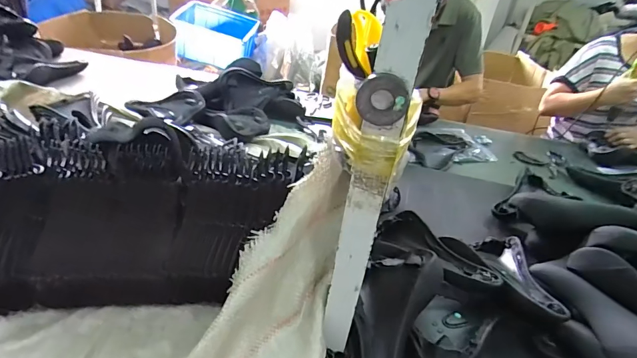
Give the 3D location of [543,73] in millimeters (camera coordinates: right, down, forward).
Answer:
(1245, -585, 2170)

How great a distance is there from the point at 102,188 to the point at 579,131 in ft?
5.037

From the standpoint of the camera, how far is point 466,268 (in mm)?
686

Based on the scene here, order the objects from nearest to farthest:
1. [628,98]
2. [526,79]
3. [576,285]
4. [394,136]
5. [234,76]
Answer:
[394,136] < [576,285] < [234,76] < [628,98] < [526,79]

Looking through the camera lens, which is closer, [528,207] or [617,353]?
[617,353]

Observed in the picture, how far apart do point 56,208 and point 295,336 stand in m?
0.379

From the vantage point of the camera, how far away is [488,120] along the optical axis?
1.812m

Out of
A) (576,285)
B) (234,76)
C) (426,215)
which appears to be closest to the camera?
(576,285)

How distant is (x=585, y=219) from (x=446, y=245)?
0.906 feet

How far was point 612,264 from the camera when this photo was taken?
608mm

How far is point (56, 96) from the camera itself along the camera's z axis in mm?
1053

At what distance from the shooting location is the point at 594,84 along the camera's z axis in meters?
1.413

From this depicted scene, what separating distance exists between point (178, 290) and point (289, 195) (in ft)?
0.791

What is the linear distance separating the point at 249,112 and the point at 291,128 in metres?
0.136

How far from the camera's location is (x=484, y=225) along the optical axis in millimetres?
894

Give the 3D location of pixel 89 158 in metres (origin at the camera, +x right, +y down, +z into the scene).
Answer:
(-0.314, -0.029, 0.537)

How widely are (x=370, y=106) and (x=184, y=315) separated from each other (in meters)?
0.445

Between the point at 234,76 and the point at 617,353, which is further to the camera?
the point at 234,76

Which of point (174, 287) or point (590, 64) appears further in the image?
point (590, 64)

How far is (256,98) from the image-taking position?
1.245 meters

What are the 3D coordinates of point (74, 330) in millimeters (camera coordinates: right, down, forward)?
(-347, 215, 557)

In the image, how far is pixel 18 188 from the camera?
529mm

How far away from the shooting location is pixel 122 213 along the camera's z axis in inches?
22.22
